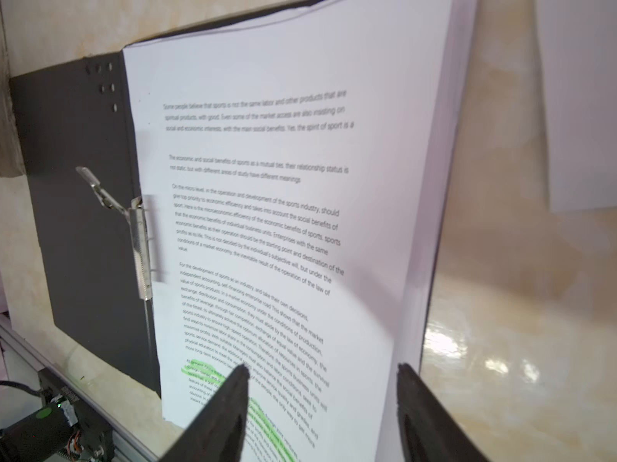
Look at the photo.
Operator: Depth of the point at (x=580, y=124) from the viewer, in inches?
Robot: 3.6
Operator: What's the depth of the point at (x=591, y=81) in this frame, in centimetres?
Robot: 8.9
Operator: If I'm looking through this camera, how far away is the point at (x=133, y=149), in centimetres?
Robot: 22.8
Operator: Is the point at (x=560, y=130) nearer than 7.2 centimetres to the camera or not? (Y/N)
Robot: N
